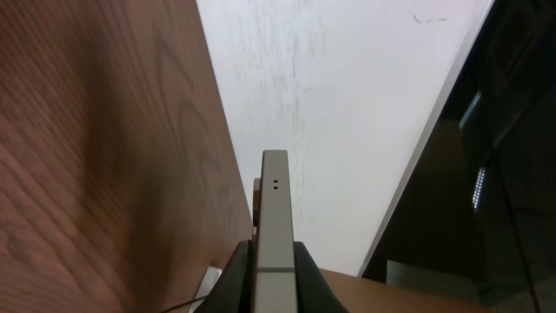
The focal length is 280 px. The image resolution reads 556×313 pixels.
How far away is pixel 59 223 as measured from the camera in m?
0.26

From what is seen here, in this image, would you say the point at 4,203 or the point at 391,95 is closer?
the point at 4,203

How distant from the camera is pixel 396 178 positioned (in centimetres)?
56.3

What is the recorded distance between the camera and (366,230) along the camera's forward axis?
74.3 centimetres

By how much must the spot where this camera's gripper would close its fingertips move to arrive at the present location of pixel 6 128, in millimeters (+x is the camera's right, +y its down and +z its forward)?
(-197, -54, 107)

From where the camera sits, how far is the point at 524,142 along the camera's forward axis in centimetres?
259.6

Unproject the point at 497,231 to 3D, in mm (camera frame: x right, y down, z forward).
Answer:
(2092, 722, 2690)

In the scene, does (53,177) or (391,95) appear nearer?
(53,177)

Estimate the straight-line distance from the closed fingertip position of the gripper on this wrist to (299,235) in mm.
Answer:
800

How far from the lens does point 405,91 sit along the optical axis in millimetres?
417

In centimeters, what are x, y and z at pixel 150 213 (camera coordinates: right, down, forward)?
(-17.7, 7.7, 38.3)

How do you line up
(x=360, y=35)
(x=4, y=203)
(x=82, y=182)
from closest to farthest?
(x=4, y=203)
(x=82, y=182)
(x=360, y=35)

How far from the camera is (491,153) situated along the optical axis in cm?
293.3

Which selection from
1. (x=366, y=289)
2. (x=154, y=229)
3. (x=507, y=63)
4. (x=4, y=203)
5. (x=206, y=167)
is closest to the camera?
(x=4, y=203)

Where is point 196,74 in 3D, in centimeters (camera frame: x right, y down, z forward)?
(-12.7, -12.6, 42.9)

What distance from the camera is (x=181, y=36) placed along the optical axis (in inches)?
14.81

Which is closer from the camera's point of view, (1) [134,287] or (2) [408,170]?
(1) [134,287]

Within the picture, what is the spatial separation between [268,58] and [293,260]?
1.329ft

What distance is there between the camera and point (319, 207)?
0.72 meters

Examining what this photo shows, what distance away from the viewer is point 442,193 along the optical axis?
89.4cm

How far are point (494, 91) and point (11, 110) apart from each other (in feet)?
12.19

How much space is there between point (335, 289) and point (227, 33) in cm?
86.0

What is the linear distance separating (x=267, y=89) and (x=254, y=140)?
0.14 metres

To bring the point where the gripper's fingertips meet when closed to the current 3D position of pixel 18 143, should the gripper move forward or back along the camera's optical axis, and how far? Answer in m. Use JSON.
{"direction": "forward", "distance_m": 0.116}

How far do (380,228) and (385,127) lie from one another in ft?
1.13

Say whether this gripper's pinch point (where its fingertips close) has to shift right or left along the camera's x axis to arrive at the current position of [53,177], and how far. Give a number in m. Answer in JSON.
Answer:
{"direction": "left", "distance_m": 0.196}

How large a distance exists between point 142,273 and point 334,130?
37.9cm
